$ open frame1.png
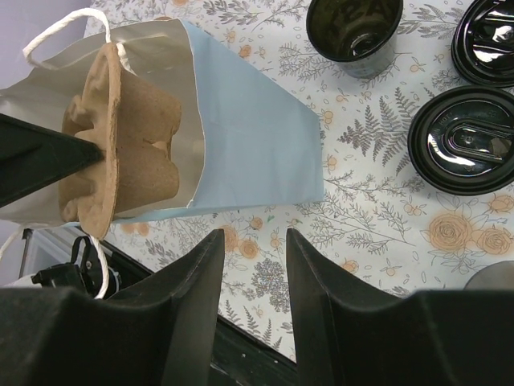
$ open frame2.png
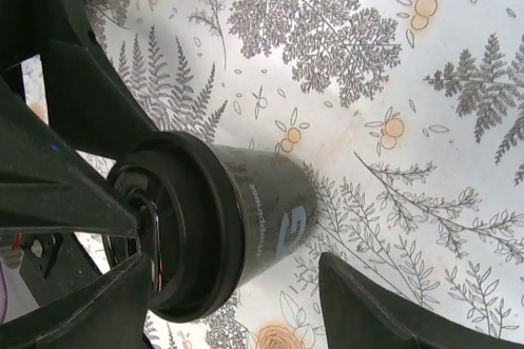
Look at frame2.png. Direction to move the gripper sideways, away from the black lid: right.
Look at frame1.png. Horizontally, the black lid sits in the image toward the right.
